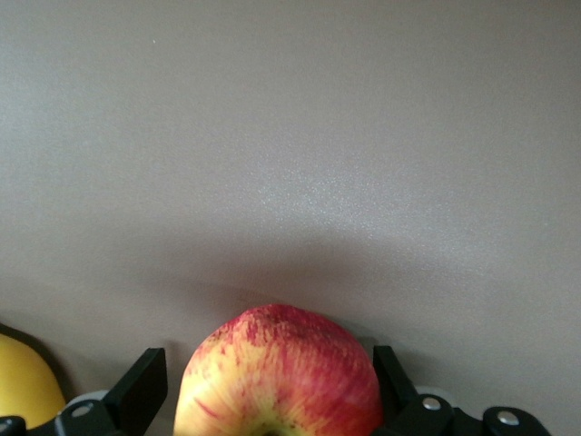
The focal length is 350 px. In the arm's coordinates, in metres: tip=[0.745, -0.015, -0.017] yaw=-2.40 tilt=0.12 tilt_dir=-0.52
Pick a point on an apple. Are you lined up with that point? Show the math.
Apple: at (277, 378)
Where the gripper would land: (271, 355)
Gap right in the picture: about 0.008 m
Gap up in the picture: about 0.013 m, after correcting for the viewing angle (in raw pixels, the point is below the landing spot)
Picture right, in the arm's axes = (cos(yaw), sin(yaw)) = (cos(-2.40), sin(-2.40)) = (-0.737, -0.675)
Picture up, in the arm's axes = (-sin(yaw), cos(yaw)) = (0.675, -0.737)
Move = gap right * picture right + gap up * picture up = 0.008 * (-0.737, -0.675) + 0.013 * (0.675, -0.737) = (0.003, -0.015) m
New position = tip + move = (0.745, -0.015) + (0.003, -0.015) = (0.748, -0.030) m
Distance to move = sqrt(0.003^2 + (-0.015)^2) = 0.015 m
Lined up (within 0.02 m)? 0.015 < 0.02, so yes
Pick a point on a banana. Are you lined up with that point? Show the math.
Banana: at (24, 386)
Where the gripper would land: (271, 355)
Gap right in the picture: about -0.097 m
Gap up in the picture: about -0.004 m
Picture right, in the arm's axes = (cos(yaw), sin(yaw)) = (cos(-2.40), sin(-2.40)) = (-0.737, -0.675)
Picture up, in the arm's axes = (-sin(yaw), cos(yaw)) = (0.675, -0.737)
Move = gap right * picture right + gap up * picture up = -0.097 * (-0.737, -0.675) + (-0.004) * (0.675, -0.737) = (0.069, 0.068) m
New position = tip + move = (0.745, -0.015) + (0.069, 0.068) = (0.814, 0.053) m
Distance to move = sqrt(0.069^2 + 0.068^2) = 0.097 m
Lined up (within 0.02 m)? 0.097 >= 0.02, so no
